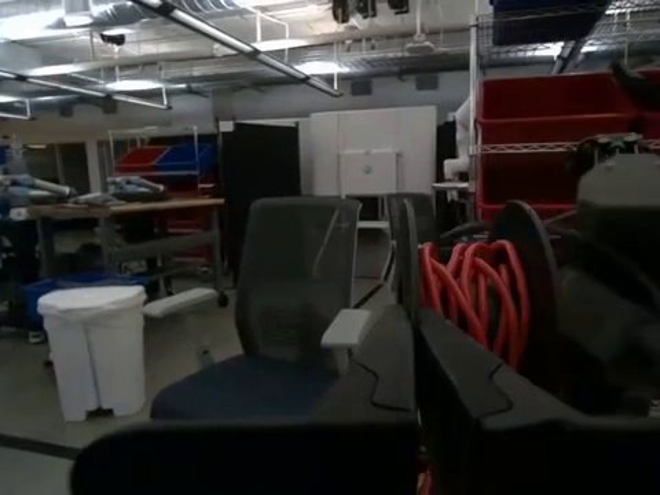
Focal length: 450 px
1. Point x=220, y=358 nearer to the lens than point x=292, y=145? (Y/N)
Y
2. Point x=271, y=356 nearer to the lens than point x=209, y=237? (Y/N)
Y
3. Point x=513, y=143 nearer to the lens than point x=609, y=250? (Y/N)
N
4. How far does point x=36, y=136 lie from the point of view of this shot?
5.15 meters
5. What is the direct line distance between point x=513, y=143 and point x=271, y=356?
1.21 meters
